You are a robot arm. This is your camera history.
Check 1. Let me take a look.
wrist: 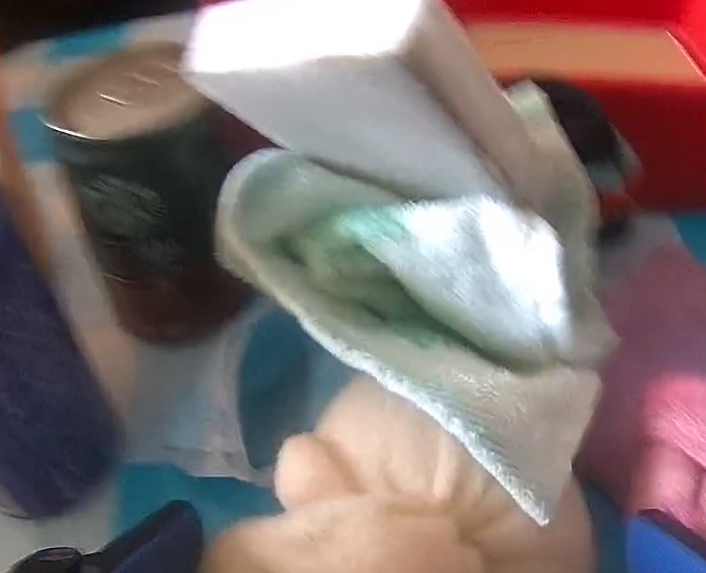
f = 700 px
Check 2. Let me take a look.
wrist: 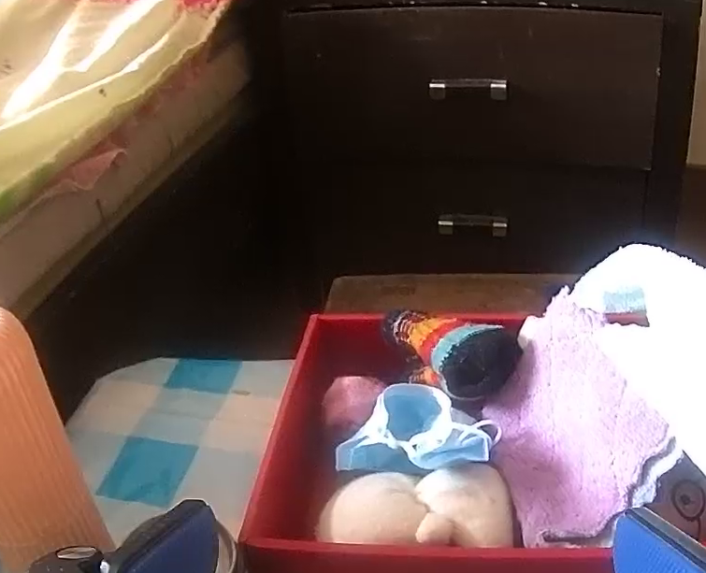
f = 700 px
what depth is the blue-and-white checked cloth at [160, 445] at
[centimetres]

44.6 centimetres

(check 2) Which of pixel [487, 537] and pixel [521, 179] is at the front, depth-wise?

Pixel [487, 537]

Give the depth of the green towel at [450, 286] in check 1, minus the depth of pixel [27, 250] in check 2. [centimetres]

-34.0 centimetres

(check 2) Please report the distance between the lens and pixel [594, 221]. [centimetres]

83.9 centimetres

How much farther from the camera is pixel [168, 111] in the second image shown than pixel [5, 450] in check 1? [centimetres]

51.6 centimetres

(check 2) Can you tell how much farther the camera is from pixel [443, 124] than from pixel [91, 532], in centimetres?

52.5 centimetres

